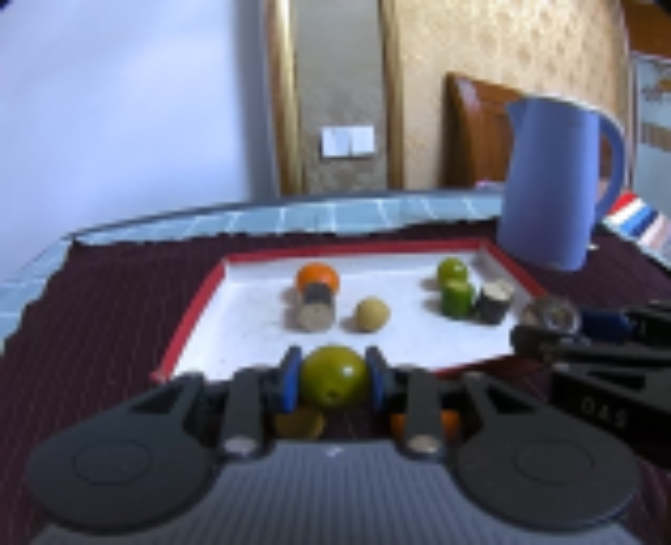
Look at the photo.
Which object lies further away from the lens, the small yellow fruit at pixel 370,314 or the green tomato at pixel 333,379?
the small yellow fruit
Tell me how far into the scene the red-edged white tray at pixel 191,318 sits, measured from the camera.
0.257 m
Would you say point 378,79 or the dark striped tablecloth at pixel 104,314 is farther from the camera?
point 378,79
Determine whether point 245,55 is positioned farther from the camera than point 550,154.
yes
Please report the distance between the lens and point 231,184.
0.916 m
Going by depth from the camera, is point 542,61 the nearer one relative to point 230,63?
no
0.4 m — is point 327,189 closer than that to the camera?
no
